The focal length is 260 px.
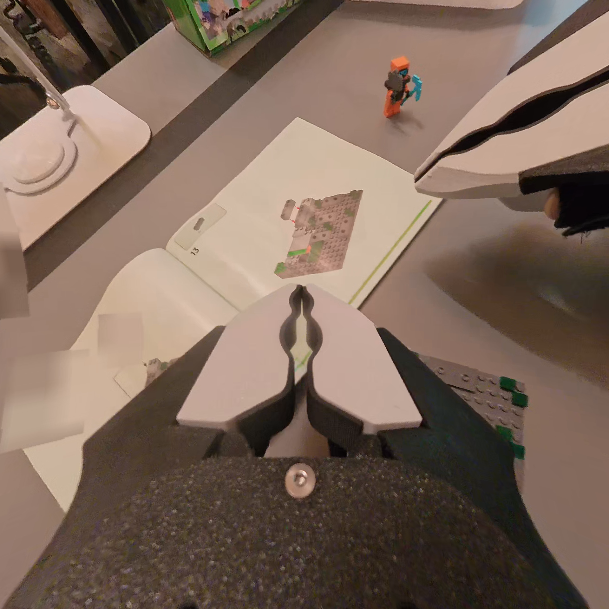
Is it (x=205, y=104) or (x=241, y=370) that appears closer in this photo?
(x=241, y=370)

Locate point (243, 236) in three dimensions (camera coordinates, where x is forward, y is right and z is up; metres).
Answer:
(0.239, -0.057, 0.064)

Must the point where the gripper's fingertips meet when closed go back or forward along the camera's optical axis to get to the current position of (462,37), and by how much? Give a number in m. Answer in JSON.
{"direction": "forward", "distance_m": 0.144}

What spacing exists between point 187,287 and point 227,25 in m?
0.34

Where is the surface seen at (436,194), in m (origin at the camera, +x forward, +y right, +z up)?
(0.149, 0.077, 0.064)

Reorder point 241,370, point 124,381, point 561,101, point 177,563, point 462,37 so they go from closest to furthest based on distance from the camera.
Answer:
point 177,563 < point 241,370 < point 561,101 < point 124,381 < point 462,37

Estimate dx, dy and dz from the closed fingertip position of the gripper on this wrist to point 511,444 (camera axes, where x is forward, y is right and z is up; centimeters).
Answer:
(2.3, 13.6, -10.0)

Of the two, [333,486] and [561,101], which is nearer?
[333,486]

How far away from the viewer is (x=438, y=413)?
0.07 meters

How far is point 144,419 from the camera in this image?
0.06 metres

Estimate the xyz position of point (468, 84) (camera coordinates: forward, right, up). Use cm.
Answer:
(26.7, 17.2, 23.0)

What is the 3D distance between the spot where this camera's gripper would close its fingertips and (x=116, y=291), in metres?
0.17

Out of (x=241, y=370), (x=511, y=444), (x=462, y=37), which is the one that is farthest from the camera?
(x=462, y=37)

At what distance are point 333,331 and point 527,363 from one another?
0.18m

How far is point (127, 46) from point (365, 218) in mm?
1971

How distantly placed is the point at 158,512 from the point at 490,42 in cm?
46.2

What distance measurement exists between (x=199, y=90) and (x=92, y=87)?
0.486ft

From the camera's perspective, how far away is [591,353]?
18.1 centimetres

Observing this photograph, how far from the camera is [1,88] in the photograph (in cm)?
153.6

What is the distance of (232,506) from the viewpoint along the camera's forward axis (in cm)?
4.5

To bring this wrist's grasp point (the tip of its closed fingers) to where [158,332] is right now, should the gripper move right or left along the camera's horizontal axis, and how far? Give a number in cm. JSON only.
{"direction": "left", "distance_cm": 11.3}

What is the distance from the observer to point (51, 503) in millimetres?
189

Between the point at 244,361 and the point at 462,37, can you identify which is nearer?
the point at 244,361

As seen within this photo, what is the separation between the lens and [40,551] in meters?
0.18

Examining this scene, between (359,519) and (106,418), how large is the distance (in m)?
0.23

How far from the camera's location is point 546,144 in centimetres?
10.7

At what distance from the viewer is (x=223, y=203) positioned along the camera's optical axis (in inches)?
9.96
